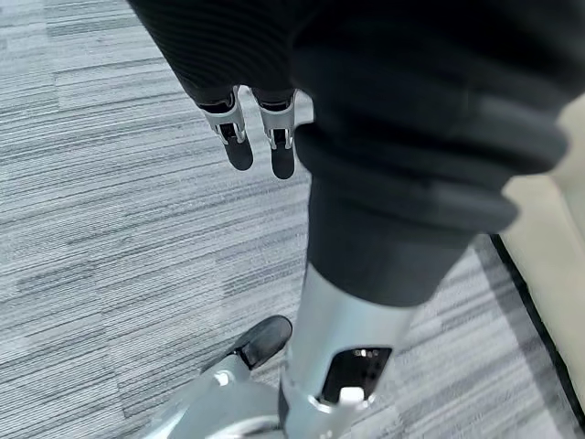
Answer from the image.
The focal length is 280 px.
What's the depth of the spot at pixel (174, 162) in this frame? I need it in cm. Leave out the unit.
Answer:
60.3
Which sits closer to the camera, the spot at pixel (452, 388) or the spot at pixel (446, 265), in this frame?
Answer:
spot at pixel (446, 265)
Tell me which of the spot at pixel (333, 281) and the spot at pixel (13, 341) sits nearer to the lens.
Answer:
spot at pixel (333, 281)
distance camera the spot at pixel (515, 208)
I need it in cm. Leave out the unit.
Answer:
6.2
Estimate the real-world distance between the spot at pixel (174, 162) and the spot at pixel (446, 265). I need it in cm. Leave out the unit.
Answer:
63.3
